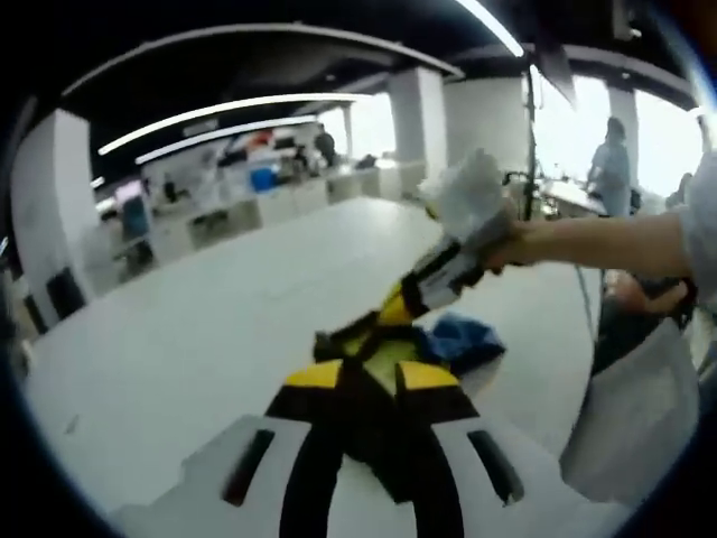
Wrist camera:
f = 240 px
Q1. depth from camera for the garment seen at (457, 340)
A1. ~31.4 cm

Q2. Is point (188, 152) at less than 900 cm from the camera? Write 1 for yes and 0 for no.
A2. 1

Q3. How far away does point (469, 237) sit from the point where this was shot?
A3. ~18.7 cm

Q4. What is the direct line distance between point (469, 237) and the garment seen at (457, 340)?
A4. ~18.9 cm

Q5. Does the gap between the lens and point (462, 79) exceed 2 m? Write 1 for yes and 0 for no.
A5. 1

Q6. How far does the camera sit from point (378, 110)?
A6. ~449.6 cm

